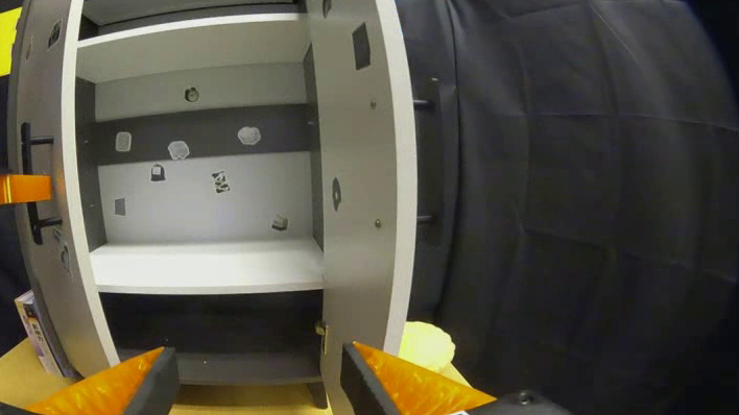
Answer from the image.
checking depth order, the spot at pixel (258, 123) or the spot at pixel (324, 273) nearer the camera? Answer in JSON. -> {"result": "spot at pixel (324, 273)"}
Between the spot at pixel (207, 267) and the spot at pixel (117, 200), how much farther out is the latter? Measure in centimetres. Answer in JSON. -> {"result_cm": 8.1}
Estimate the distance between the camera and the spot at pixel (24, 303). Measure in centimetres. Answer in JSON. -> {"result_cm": 35.0}
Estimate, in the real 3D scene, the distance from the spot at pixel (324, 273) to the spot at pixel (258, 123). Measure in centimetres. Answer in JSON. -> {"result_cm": 40.5}
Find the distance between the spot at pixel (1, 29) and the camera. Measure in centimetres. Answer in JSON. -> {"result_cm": 35.8}
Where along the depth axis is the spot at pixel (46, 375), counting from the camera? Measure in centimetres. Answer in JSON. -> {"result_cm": 38.0}
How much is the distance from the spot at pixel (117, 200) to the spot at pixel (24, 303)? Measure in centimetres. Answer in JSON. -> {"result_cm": 34.9}
